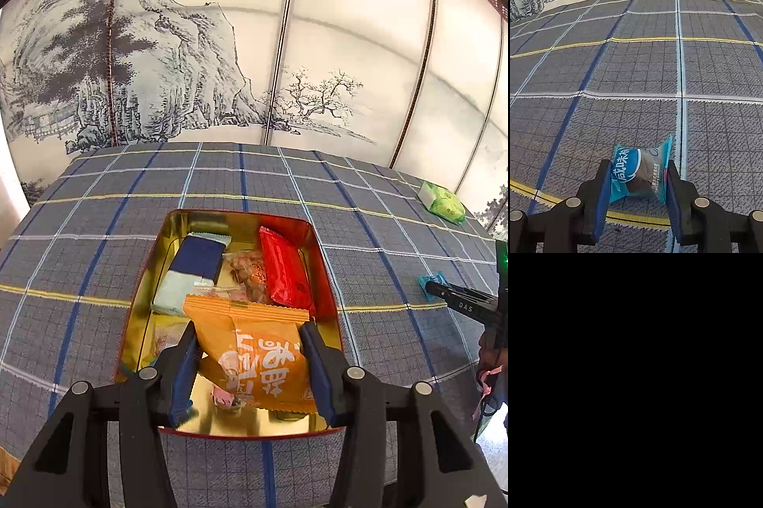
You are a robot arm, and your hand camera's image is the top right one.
How far into the scene is the blue snack near column 640, row 173, counting from the camera in centimetres? Answer: 10.4
How far are the spot at column 691, row 4 and the checked cloth near column 731, row 122 from each other in centimetres? Answer: 29.7
Depth estimate for the spot at column 538, row 109, please. (Unit: centimetres) Answer: 19.5
i need the depth for the spot at column 558, row 231
(Unit: centimetres) Answer: 6.2
What is the depth value of the checked cloth near column 731, row 122 in centimetres? Answer: 14.6
